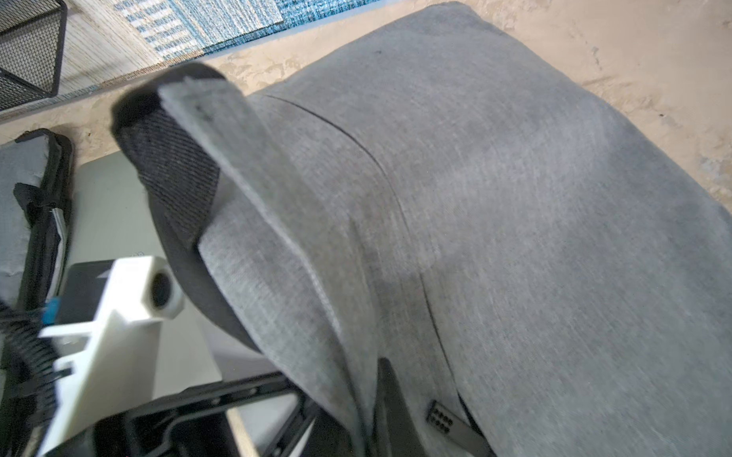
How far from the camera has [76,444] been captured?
0.298 feet

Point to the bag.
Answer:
[521,237]

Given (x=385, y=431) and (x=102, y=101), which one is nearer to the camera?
(x=385, y=431)

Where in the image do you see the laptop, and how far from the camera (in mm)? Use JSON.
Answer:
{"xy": [105, 198], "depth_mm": 336}

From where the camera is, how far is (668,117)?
0.23m

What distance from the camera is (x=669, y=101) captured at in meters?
0.23

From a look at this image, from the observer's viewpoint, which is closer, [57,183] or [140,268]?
[140,268]

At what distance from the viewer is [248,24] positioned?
14.90 inches

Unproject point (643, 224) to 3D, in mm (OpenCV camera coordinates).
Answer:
(198, -3, 193)

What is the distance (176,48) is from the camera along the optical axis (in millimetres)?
398

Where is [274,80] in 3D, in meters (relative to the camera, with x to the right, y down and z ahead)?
(-0.117, -0.178, 0.339)

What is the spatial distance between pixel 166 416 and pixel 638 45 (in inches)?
17.13

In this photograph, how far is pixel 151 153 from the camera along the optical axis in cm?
7.1

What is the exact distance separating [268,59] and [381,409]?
1.317 feet

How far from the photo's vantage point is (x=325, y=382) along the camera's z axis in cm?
7.3

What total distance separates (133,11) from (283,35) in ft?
0.66

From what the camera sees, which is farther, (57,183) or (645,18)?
(57,183)

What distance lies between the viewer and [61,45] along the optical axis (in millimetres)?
311

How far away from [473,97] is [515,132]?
0.04 m
